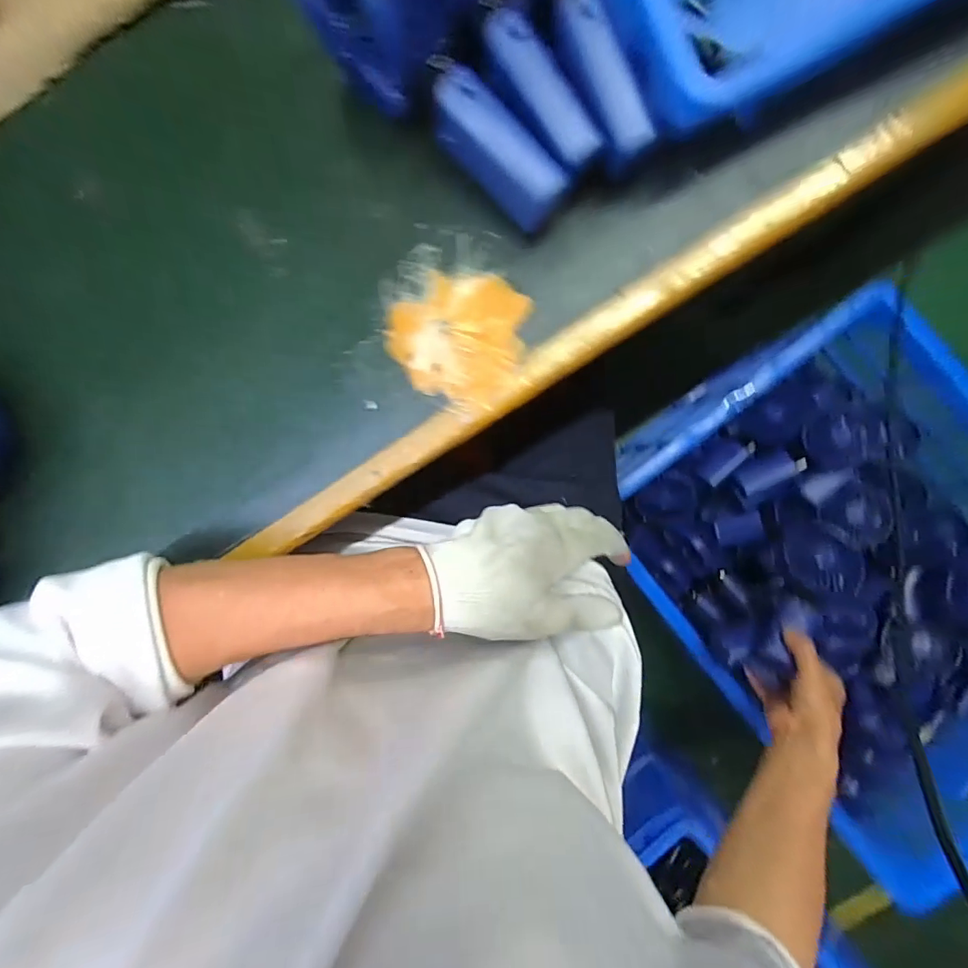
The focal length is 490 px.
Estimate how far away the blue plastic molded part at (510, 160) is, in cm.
27.2
